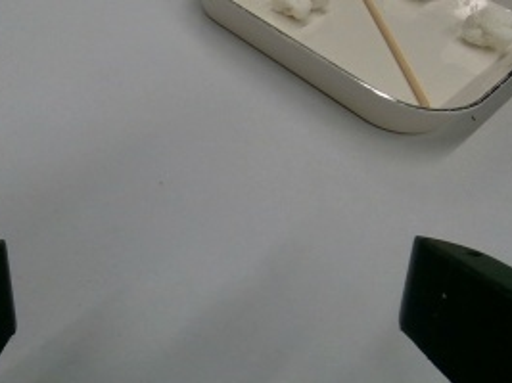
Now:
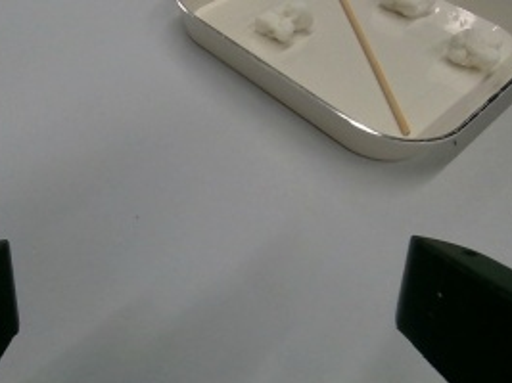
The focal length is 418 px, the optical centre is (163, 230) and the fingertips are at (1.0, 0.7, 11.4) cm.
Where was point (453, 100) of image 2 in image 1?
[470, 77]
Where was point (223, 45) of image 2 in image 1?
[243, 18]
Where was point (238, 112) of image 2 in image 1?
[258, 85]
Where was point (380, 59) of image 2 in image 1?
[396, 37]
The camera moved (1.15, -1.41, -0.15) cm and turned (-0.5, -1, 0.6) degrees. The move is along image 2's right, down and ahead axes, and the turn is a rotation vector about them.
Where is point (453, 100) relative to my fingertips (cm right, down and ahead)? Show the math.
Match in image 1: (470, 77)
Lens distortion: small
With the camera's turn undone = (470, 77) rotated by (0.5, 1, -0.6) degrees = (481, 68)
Parallax in y = 68 - 100 = -32 px
Pixels from centre = 68 - 230 = -162 px
Depth = (focal length * move down - pixels from centre * move ahead) / parallax = (418 * (-1.41) - (-162) * (-0.15)) / (-32) = (-589.38 - 24.3) / (-32) = -613.68 / (-32) = 19.2 cm
Right of the camera: about 13.5 cm
Down from the camera: about -6.0 cm
From the fingertips = (right, down, depth) - fingertips = (13.5, -6.0, 19.2) - (1.0, 0.7, 11.4) = (12.5, -6.7, 7.8) cm
Between the fingers? no
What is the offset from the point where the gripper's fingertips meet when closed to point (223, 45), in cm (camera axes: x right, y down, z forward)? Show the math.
Match in image 1: (243, 18)
Lens distortion: small
With the camera's turn undone = (243, 18) rotated by (0.5, 1, -0.6) degrees = (249, 12)
Parallax in y = 12 - 45 = -33 px
Pixels from centre = 12 - 230 = -218 px
Depth = (focal length * move down - pixels from centre * move ahead) / parallax = (418 * (-1.41) - (-218) * (-0.15)) / (-33) = (-589.38 - 32.7) / (-33) = -622.08 / (-33) = 18.9 cm
Right of the camera = (x - centre x) * depth / focal length = (223 - 163) * 18.9 / 418 = 2.7 cm
Down from the camera = (y - centre y) * depth / focal length = (45 - 230) * 18.9 / 418 = -8.4 cm
From the fingertips = (right, down, depth) - fingertips = (2.7, -8.4, 18.9) - (1.0, 0.7, 11.4) = (1.7, -9.1, 7.5) cm
Between the fingers? no
